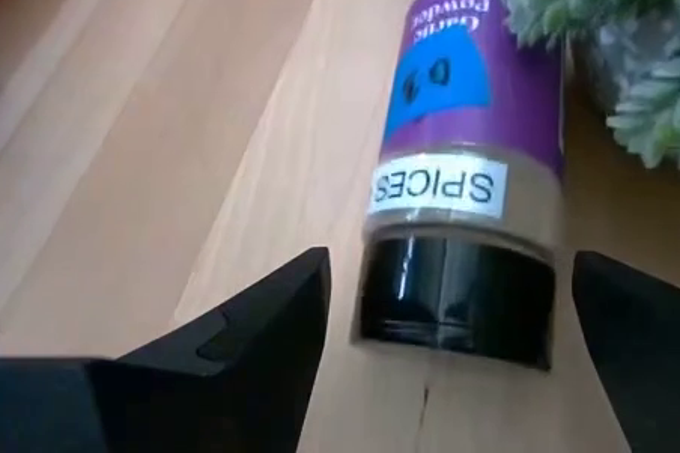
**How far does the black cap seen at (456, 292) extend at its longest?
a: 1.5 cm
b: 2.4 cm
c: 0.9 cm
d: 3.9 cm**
d: 3.9 cm

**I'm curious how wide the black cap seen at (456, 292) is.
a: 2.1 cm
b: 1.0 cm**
a: 2.1 cm

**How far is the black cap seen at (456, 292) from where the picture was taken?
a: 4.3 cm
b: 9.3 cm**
b: 9.3 cm

